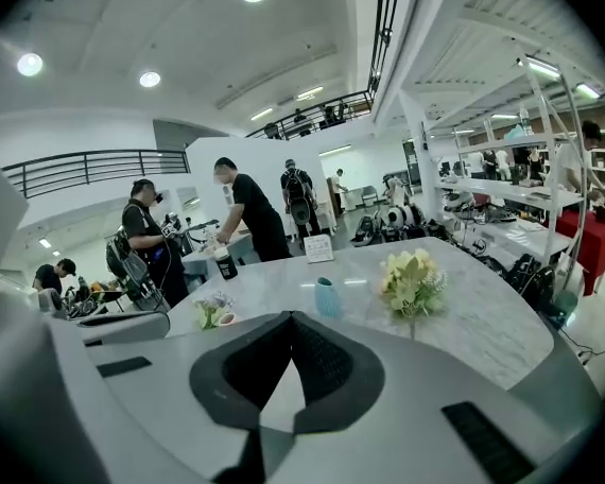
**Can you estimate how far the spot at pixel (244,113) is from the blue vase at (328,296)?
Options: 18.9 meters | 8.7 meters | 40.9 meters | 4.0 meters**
8.7 meters

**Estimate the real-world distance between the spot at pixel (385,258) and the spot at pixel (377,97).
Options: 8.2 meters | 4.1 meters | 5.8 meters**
4.1 meters

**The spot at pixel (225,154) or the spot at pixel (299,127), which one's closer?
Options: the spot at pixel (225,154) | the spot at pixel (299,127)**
the spot at pixel (225,154)

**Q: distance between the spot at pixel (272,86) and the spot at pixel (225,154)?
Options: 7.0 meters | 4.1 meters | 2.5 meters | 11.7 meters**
4.1 meters

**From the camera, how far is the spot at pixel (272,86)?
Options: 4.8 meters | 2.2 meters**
4.8 meters

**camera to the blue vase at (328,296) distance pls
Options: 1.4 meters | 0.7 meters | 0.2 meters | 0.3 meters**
0.3 meters

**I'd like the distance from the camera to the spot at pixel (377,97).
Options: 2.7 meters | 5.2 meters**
2.7 meters

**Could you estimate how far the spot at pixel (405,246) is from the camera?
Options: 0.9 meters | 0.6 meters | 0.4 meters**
0.6 meters

